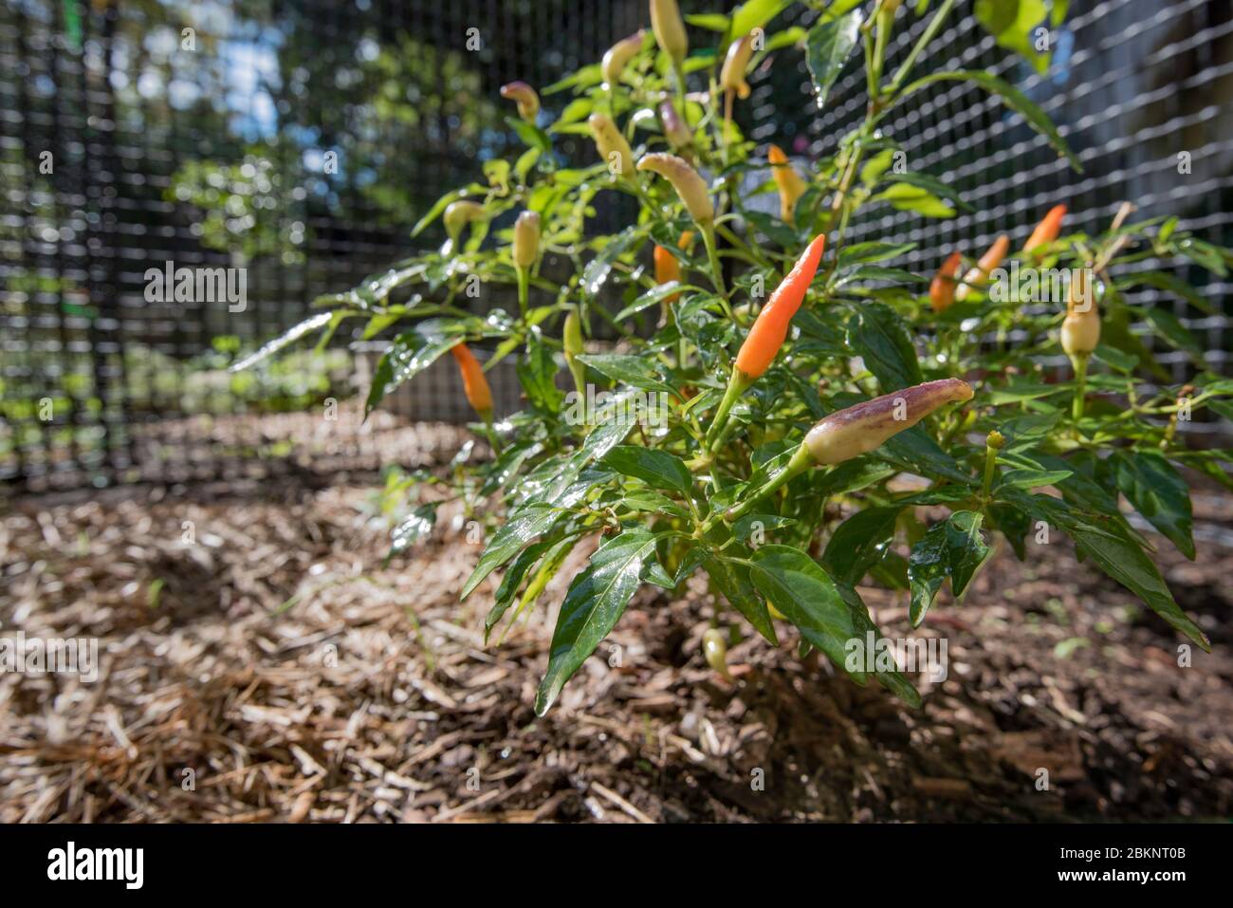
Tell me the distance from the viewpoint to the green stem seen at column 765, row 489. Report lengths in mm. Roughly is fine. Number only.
231
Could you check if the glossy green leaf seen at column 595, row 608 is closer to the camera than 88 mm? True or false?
False.
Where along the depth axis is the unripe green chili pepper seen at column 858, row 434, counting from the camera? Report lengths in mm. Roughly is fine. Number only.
220
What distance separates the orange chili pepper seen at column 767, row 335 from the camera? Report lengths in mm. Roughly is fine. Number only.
234
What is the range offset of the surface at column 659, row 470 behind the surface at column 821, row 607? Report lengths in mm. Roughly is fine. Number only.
33
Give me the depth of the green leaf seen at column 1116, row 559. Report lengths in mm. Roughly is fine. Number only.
225
